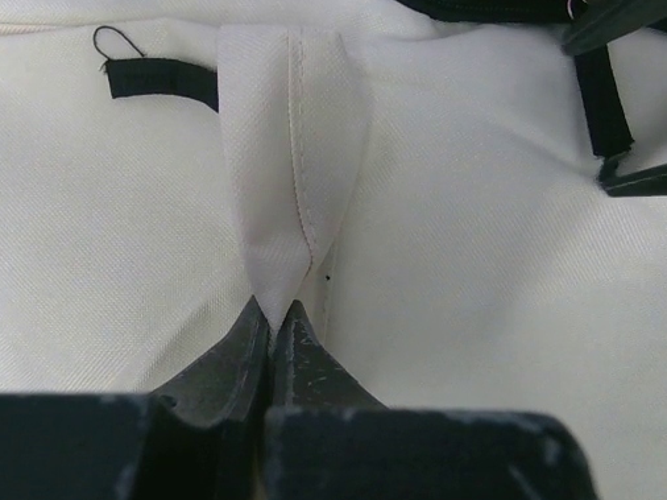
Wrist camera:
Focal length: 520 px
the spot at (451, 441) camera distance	3.3cm
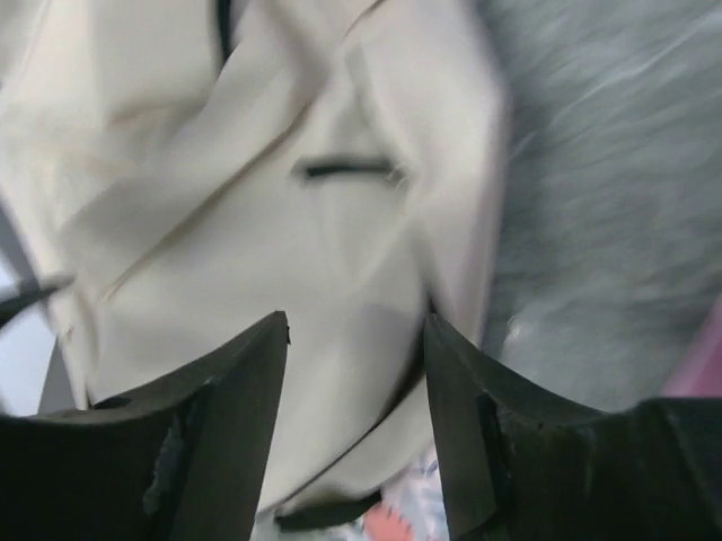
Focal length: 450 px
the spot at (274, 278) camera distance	22.9cm
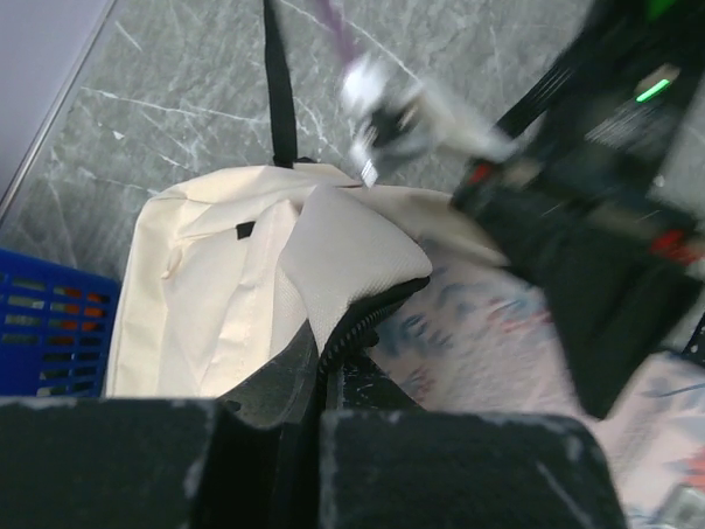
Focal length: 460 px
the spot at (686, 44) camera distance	17.2cm
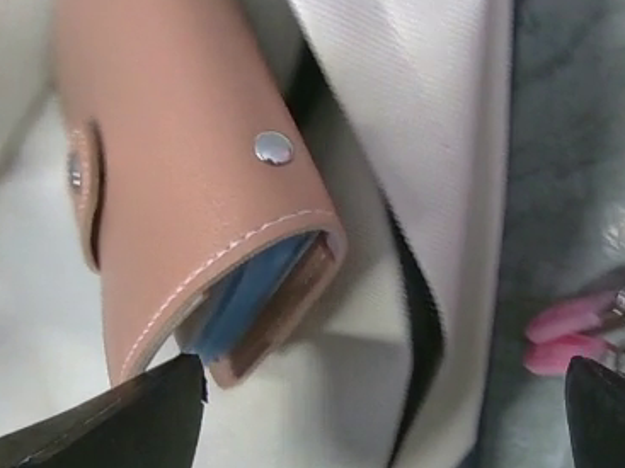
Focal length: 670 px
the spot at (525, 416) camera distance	18.8cm
